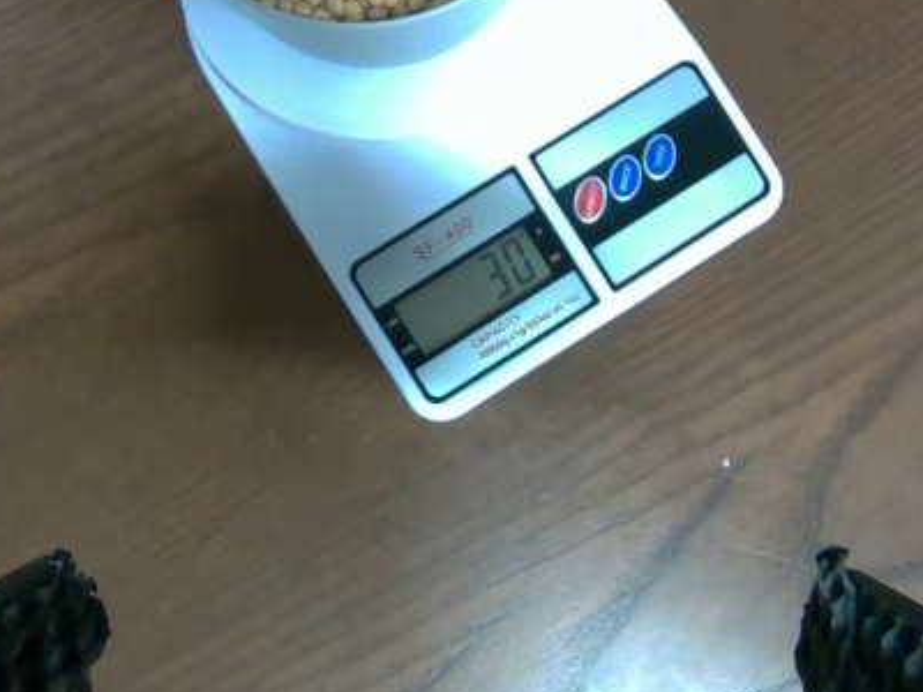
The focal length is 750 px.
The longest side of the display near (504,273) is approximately 5 cm.
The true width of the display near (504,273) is 2 cm.
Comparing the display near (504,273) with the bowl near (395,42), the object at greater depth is the display.
